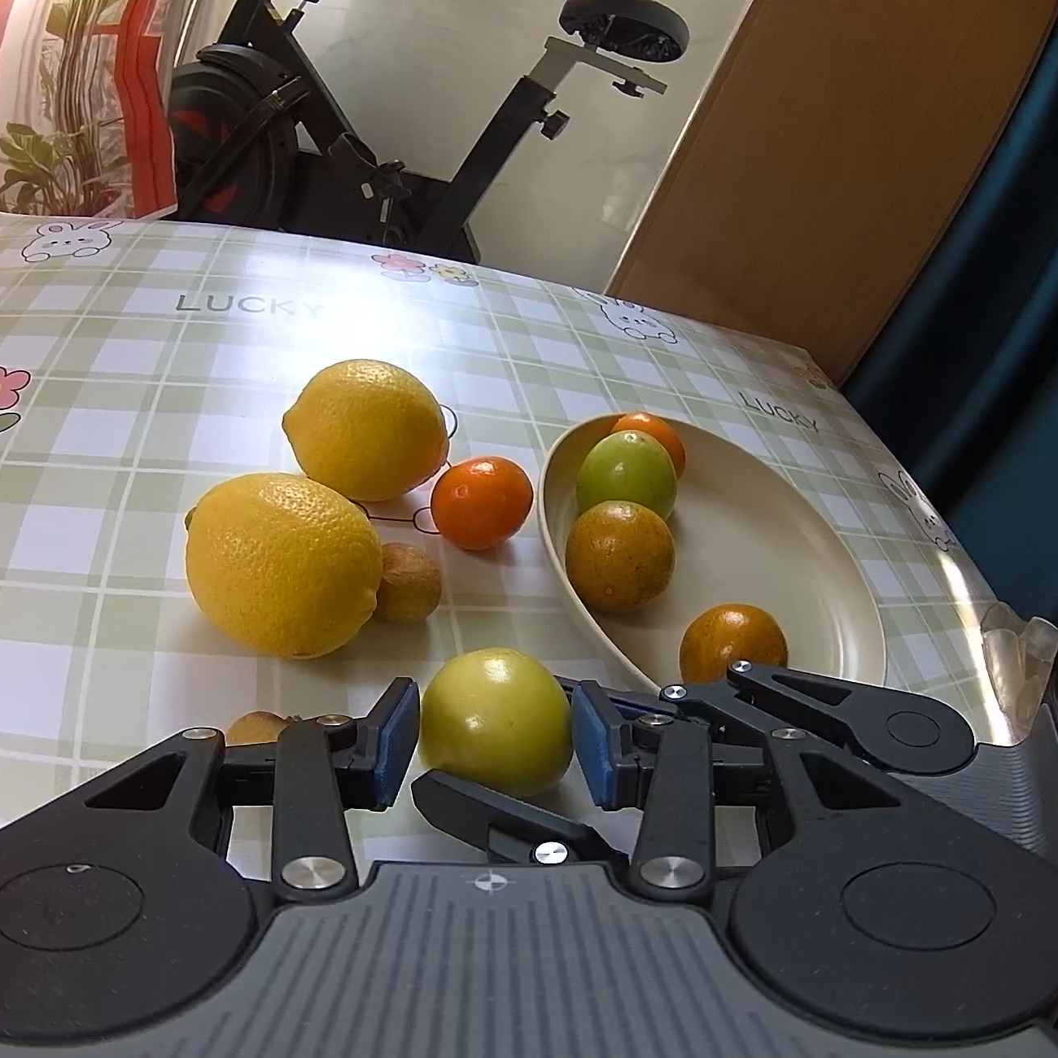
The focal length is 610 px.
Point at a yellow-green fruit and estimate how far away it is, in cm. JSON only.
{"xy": [285, 560], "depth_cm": 16.3}
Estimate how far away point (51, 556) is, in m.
0.183
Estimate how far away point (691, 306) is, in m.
0.668
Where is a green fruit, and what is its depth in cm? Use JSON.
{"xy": [628, 465], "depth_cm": 25.4}
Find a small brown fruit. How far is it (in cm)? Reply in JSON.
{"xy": [412, 578], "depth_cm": 20.5}
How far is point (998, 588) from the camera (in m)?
0.437
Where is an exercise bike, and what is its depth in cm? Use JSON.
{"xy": [244, 170], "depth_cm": 93.4}
